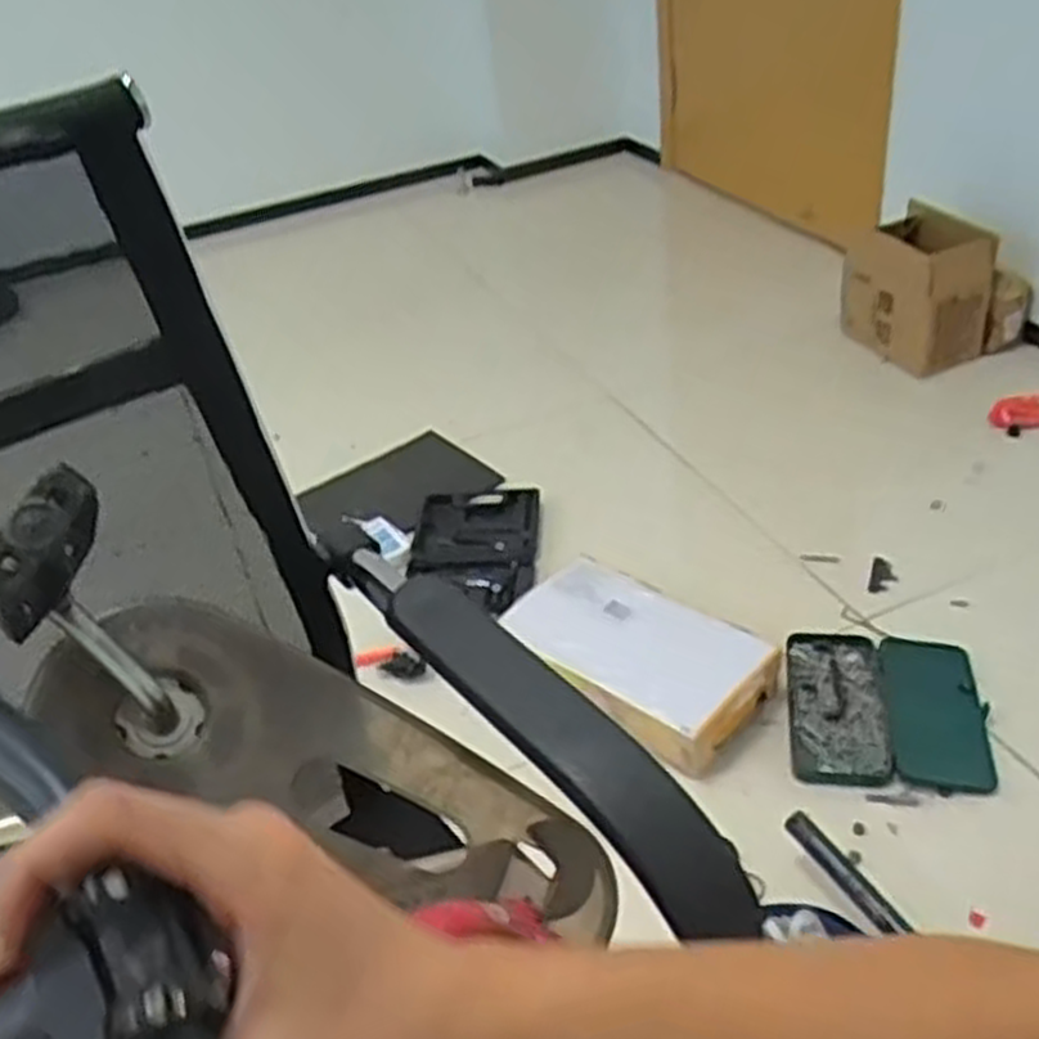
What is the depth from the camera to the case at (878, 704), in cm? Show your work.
Opposite edges: (788, 710), (987, 710)
Real size across the view ≈ 26.2 cm
Size in the image = 987 − 788 = 199 px
Focal length ≈ 1020 px
Distance from the camera = focal length × real size / size in the image = 1020 × 26.2 / 199 = 134.3 cm
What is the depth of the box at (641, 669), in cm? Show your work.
Opposite edges: (560, 569), (745, 726)
Real size across the view ≈ 32.9 cm
Size in the image = √((745 − 560)² + (726 − 569)²) = 243 px
Distance from the camera = focal length × real size / size in the image = 1020 × 32.9 / 243 = 138.1 cm
